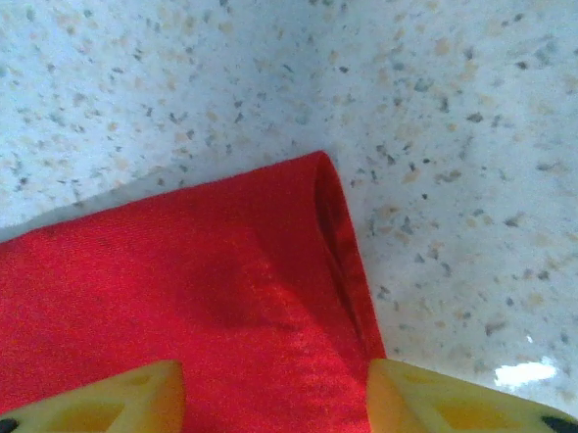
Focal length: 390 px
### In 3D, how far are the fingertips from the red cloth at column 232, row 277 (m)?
0.028

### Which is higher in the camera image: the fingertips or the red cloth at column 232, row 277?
the red cloth at column 232, row 277

